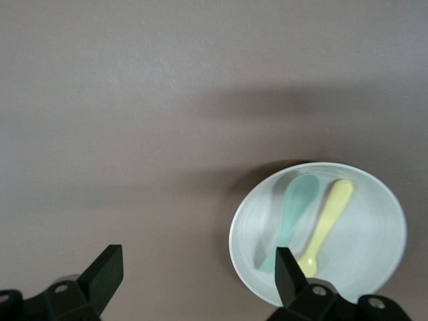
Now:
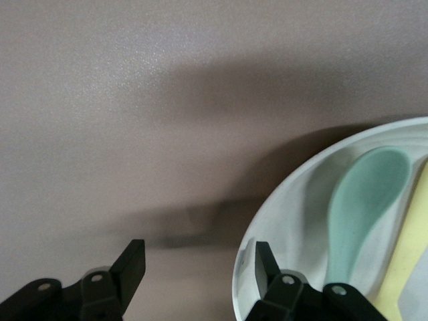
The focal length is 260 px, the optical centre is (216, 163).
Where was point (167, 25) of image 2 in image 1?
[217, 100]
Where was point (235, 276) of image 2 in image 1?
[231, 225]
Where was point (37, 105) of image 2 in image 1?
[145, 127]
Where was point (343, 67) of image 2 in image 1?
[298, 131]
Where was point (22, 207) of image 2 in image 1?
[124, 176]
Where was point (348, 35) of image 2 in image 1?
[301, 117]
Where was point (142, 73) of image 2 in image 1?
[201, 119]
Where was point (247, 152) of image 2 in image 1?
[245, 165]
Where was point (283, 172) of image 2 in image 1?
[262, 177]
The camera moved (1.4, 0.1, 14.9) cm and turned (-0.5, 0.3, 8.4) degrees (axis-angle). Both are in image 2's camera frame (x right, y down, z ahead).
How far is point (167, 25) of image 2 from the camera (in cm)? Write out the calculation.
In image 1: (217, 100)
Lens distortion: small
Without the rotation = (217, 100) rotated by (0.5, -0.3, -8.4) degrees = (206, 98)
Parallax in y = 98 − 25 = 73 px
Pixels from centre = 98 − 163 = -65 px
Depth = (focal length × move down − pixels from centre × move ahead) / parallax = (260 × 0.1 − (-65) × 14.9) / 73 = (26 − (-968.5)) / 73 = 994.5 / 73 = 13.6 cm
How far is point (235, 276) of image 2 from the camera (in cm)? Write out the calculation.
In image 1: (231, 225)
Lens distortion: small
Without the rotation = (231, 225) rotated by (0.5, -0.3, -8.4) degrees = (238, 220)
Parallax in y = 220 − 276 = -56 px
Pixels from centre = 220 − 163 = 57 px
Depth = (focal length × move down − pixels from centre × move ahead) / parallax = (260 × 0.1 − 57 × 14.9) / (-56) = (26 − 849.3) / (-56) = -823.3 / (-56) = 14.7 cm
